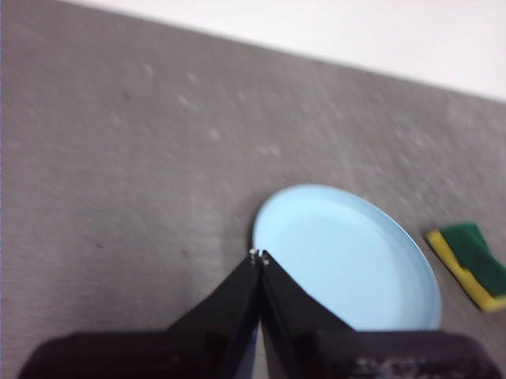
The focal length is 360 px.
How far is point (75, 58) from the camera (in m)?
0.49
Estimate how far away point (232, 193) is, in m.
0.41
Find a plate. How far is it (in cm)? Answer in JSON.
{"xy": [340, 246], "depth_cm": 39.9}
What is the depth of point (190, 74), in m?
0.56
